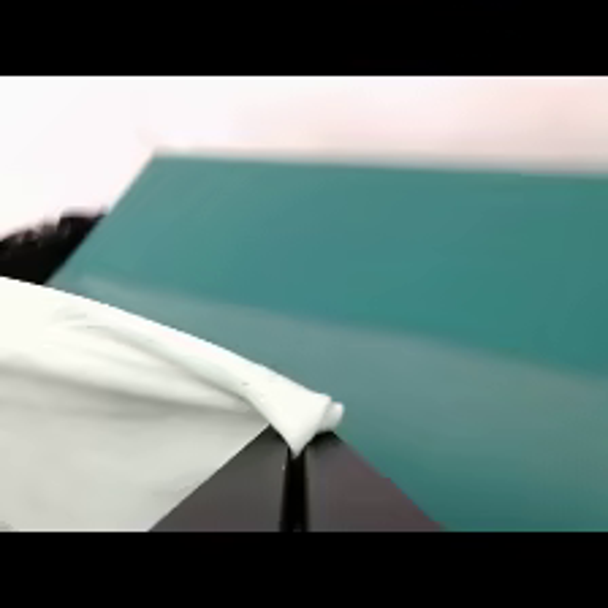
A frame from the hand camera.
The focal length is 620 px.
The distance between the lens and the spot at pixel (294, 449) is 5.8 in.
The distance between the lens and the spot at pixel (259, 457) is 5.4 in.
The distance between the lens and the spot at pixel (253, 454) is 5.4 in.
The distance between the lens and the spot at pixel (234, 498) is 4.6 in.
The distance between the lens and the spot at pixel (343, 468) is 5.1 in.
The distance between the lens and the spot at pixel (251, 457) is 5.4 in.
